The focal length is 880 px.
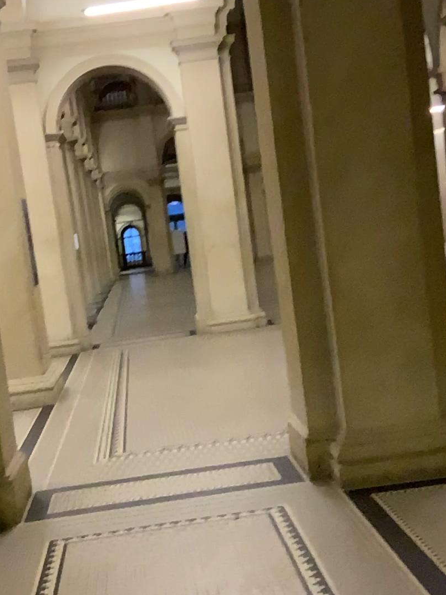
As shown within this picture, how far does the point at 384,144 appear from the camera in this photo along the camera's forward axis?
4.82 m

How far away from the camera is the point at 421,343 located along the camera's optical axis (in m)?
4.89

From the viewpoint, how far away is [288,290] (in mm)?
4975

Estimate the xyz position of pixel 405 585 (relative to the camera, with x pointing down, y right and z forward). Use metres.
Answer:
(1.14, 0.72, 3.50)

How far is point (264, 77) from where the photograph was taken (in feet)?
15.8

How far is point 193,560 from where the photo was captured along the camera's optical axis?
13.3 feet

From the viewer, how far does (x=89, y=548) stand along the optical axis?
436 centimetres

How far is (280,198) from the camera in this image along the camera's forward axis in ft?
15.9

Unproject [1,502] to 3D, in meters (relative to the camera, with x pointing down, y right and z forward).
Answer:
(1.15, -1.24, 4.88)

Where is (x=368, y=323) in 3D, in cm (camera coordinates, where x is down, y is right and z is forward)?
(14, 80, 490)

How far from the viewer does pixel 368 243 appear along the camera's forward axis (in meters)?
4.86

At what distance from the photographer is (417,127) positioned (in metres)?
4.88

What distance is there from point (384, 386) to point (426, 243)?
0.80 metres
